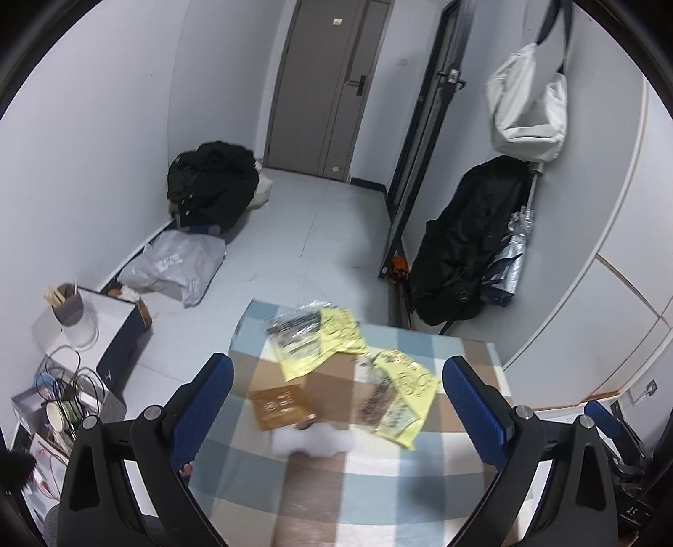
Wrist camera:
**Question:** How much more remote from the camera is the grey plastic bag located at x=177, y=265 than the brown flat packet located at x=280, y=406?
[A] 1.978 metres [B] 0.298 metres [C] 1.052 metres [D] 0.560 metres
**Answer:** D

**Question:** Guess how far the checked tablecloth located at x=379, y=484 is from the lens.
[A] 0.489 metres [B] 0.219 metres [C] 0.327 metres
**Answer:** B

**Question:** Roughly how far is the crumpled white tissue located at x=316, y=440 from the black coat located at x=463, y=253 in the actual scene?
[A] 0.660 metres [B] 0.468 metres [C] 0.236 metres [D] 0.332 metres
**Answer:** B

**Question:** How far from the checked tablecloth located at x=379, y=484 is the door located at x=328, y=84?
[A] 0.569 metres [B] 1.196 metres [C] 2.514 metres
**Answer:** C

**Question:** How far is the spot at x=269, y=104 from me, looking through this camera?
[A] 0.997 metres [B] 1.864 metres
**Answer:** B

